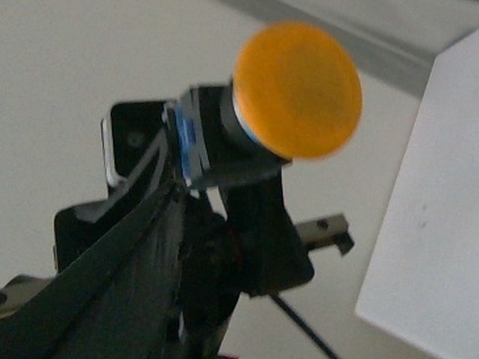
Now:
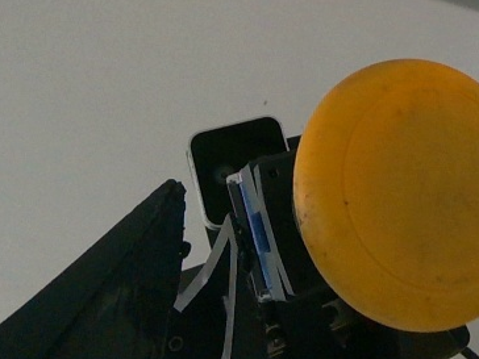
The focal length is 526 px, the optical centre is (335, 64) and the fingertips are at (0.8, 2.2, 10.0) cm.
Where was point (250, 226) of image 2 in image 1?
[179, 135]
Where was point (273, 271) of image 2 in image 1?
[194, 158]
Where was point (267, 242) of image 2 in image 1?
[195, 138]
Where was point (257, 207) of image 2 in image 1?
[190, 116]
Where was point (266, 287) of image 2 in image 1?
[182, 176]
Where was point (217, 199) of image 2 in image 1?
[126, 158]
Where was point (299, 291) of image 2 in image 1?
[213, 164]
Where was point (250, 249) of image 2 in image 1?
[176, 151]
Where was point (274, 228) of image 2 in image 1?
[203, 125]
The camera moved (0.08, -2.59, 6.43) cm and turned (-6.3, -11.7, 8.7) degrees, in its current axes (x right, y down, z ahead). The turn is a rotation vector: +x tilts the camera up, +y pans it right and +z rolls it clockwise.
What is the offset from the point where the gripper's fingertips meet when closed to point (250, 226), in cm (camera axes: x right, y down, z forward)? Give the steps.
In image 1: (179, 135)
Lens distortion: small
Without the rotation = (179, 135) rotated by (6.3, 11.7, -8.7) degrees = (299, 89)
Parallax in y = 89 - 226 = -137 px
Pixels from centre = 89 - 64 = 25 px
Depth = (focal length × move down - pixels from centre × move ahead) / parallax = (526 × (-2.59) - 25 × 6.43) / (-137) = (-1362.34 - 160.75) / (-137) = -1523.09 / (-137) = 11.1 cm
Right of the camera = (x - centre x) × depth / focal length = (250 - 335) × 11.1 / 526 = -1.8 cm
Down from the camera = (y - centre y) × depth / focal length = (226 - 64) × 11.1 / 526 = 3.4 cm
Offset = (right, down, depth) - fingertips = (-1.8, 3.4, 11.1) - (0.8, 2.2, 10.0) = (-2.6, 1.2, 1.1) cm
Between the fingers? maybe
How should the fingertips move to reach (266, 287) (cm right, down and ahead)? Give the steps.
In image 1: (182, 176)
Lens distortion: small
Without the rotation = (182, 176) rotated by (6.3, 11.7, -8.7) degrees = (308, 127)
Parallax in y = 127 - 287 = -160 px
Pixels from centre = 127 - 64 = 63 px
Depth = (focal length × move down - pixels from centre × move ahead) / parallax = (526 × (-2.59) - 63 × 6.43) / (-160) = (-1362.34 - 405.09) / (-160) = -1767.43 / (-160) = 11.0 cm
Right of the camera = (x - centre x) × depth / focal length = (266 - 335) × 11.0 / 526 = -1.4 cm
Down from the camera = (y - centre y) × depth / focal length = (287 - 64) × 11.0 / 526 = 4.7 cm
Offset = (right, down, depth) - fingertips = (-1.4, 4.7, 11.0) - (0.8, 2.2, 10.0) = (-2.2, 2.5, 1.0) cm
Between the fingers? no
